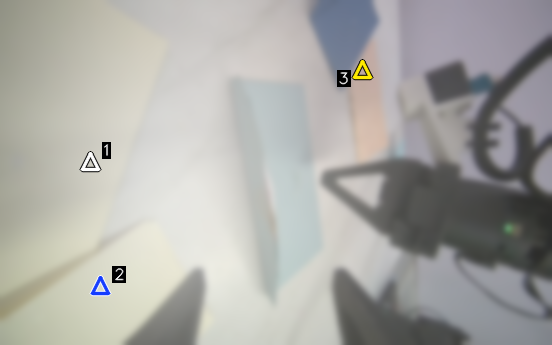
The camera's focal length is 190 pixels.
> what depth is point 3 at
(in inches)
Approx. 14.4 inches.
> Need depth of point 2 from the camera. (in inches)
Approx. 4.9 inches.
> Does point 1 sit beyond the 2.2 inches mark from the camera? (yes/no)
Yes.
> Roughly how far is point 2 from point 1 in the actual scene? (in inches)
Approx. 3.0 inches.
